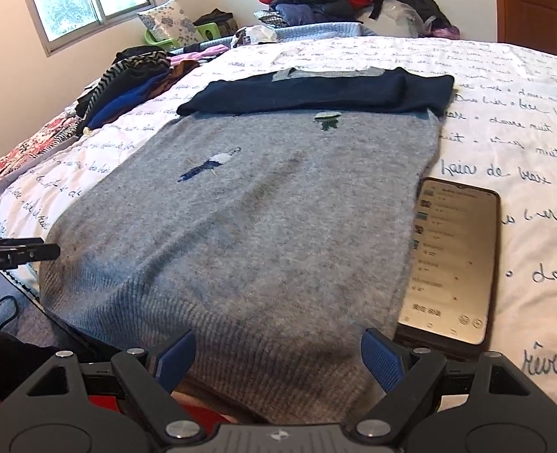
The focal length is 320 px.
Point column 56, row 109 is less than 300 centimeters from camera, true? Yes
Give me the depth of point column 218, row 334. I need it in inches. Approximately 8.2 inches.
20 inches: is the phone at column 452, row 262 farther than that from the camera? No
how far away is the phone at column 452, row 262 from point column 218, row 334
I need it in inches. About 6.6 inches.
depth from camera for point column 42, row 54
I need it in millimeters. Roughly 1564 millimeters from the viewpoint.
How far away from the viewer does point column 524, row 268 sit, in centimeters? Looks like 17.7 centimeters.
